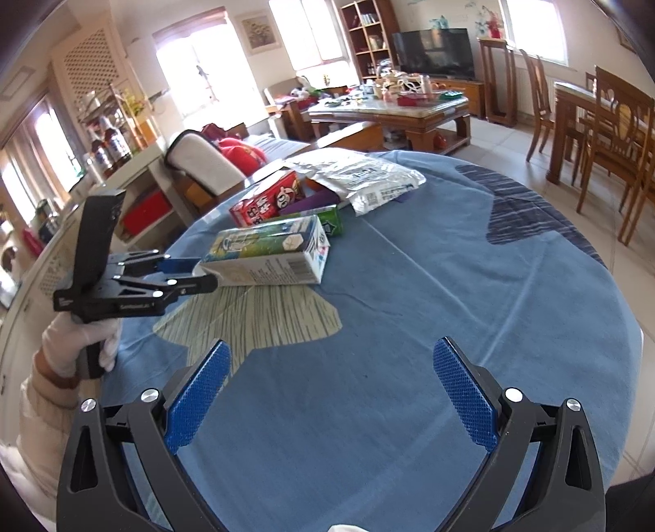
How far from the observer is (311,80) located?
2830 mm

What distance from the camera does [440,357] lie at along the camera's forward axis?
0.100m

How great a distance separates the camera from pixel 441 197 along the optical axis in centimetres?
24.4

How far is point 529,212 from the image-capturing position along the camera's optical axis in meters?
0.191

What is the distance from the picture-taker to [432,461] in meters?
0.102

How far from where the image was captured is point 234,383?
169mm

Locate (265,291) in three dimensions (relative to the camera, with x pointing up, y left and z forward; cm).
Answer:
(-1.5, 5.7, 22.3)

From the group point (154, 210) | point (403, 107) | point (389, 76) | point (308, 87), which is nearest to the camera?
point (154, 210)

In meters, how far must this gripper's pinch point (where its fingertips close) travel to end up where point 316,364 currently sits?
0.045

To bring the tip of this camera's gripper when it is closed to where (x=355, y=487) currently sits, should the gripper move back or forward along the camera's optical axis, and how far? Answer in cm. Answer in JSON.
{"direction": "back", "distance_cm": 2.5}

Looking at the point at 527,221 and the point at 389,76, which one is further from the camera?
the point at 389,76

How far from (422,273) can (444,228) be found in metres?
0.059

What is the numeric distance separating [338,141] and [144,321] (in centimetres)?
93.5

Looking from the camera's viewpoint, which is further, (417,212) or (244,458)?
(417,212)

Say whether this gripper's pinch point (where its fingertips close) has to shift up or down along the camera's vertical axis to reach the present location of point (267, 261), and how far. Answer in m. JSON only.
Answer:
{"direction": "up", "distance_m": 0.047}

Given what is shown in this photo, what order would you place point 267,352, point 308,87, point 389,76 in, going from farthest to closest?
point 308,87, point 389,76, point 267,352

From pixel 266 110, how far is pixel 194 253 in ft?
10.807

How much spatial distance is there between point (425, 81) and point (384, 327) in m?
2.119

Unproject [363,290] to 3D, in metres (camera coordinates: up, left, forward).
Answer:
(-0.012, -0.027, 0.196)

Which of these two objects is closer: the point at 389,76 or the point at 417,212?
the point at 417,212

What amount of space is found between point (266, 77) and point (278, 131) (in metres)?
0.974

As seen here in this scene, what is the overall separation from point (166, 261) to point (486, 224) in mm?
347

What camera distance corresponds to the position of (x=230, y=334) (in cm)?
20.2

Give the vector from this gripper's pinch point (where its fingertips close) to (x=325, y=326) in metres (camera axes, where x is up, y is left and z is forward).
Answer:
(-0.001, 0.004, 0.055)

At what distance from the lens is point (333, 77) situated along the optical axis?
2975 millimetres

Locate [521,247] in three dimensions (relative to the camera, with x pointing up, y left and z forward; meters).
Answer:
(0.024, -0.166, 0.171)

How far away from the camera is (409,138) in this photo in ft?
4.979
